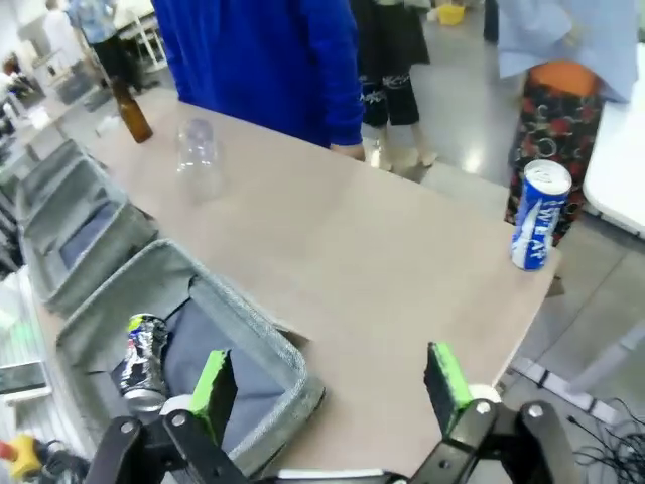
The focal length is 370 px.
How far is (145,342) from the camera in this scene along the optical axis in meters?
0.387

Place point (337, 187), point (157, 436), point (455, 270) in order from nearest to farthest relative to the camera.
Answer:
point (157, 436) < point (455, 270) < point (337, 187)

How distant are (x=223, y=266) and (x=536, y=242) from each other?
40.9cm

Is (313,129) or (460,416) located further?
(313,129)

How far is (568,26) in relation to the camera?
1.557 feet

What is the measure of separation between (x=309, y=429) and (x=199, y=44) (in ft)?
2.811

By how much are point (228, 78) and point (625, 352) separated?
120.3cm

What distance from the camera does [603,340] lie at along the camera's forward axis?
104.3cm

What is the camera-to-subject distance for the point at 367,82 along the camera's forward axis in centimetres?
158.5

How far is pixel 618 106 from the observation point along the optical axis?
1.888 feet

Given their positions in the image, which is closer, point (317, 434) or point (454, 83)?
point (317, 434)

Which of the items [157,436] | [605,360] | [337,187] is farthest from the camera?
[605,360]

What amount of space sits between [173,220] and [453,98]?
2321 mm

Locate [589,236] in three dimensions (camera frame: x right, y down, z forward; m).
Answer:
(1.215, -0.065, 1.338)

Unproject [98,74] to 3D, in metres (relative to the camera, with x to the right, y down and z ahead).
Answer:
(-2.893, -2.276, 3.647)

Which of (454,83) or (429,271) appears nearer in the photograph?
(429,271)

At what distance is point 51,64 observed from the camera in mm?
3219

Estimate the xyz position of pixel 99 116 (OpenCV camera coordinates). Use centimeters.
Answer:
(-287.4, -172.7, 382.4)

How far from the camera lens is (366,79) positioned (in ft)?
5.131

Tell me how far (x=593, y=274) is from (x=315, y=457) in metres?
1.461

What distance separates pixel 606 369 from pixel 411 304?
828 millimetres

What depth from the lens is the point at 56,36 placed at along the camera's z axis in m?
2.925

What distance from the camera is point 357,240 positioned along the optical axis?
48.1cm
